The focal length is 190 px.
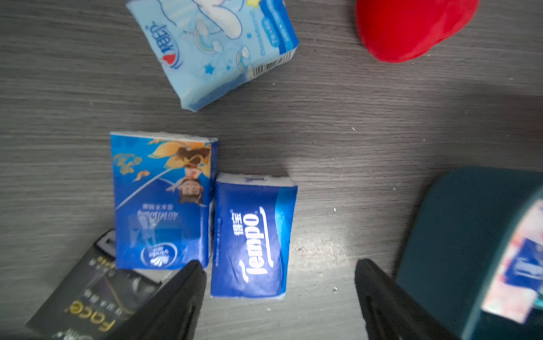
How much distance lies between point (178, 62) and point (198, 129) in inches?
1.68

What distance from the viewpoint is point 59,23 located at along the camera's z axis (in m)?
0.108

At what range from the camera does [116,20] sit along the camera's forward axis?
11.2 cm

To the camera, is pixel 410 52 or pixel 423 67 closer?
pixel 410 52

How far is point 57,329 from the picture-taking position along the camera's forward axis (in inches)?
4.45

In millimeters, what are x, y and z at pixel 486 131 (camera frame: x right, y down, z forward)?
(187, -27, 167)

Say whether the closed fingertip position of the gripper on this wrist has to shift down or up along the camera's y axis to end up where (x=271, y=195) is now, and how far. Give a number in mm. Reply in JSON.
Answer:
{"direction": "up", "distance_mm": 33}

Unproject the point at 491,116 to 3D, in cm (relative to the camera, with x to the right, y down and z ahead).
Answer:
(18.9, -3.9, 16.5)

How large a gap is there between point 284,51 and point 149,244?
12.5 cm

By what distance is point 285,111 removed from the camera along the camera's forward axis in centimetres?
13.6

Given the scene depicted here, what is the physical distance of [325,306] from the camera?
0.170 m

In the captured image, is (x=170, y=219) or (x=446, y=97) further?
(x=446, y=97)

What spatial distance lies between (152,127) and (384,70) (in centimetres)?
16.9

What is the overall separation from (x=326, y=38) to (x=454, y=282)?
0.173 m

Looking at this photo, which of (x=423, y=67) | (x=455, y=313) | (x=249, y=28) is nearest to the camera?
(x=249, y=28)

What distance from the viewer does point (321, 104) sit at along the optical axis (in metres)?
0.140

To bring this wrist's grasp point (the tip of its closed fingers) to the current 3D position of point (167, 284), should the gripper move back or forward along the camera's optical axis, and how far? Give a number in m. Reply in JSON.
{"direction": "back", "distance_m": 0.019}

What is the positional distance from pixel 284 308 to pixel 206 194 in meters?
0.124

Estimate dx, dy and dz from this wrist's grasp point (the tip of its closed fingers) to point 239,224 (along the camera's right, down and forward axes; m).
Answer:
(-0.022, -0.017, 0.019)

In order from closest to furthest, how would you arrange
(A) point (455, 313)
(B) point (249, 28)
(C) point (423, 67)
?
1. (B) point (249, 28)
2. (A) point (455, 313)
3. (C) point (423, 67)

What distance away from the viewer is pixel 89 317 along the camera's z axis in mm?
115

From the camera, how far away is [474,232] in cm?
11.8

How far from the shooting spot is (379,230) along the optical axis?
0.544 ft

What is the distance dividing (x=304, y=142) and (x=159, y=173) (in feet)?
0.312

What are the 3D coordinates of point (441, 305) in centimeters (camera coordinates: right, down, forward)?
(11.1, 8.9, 12.7)

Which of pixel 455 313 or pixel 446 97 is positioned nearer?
pixel 455 313

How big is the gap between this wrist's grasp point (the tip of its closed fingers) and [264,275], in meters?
0.032
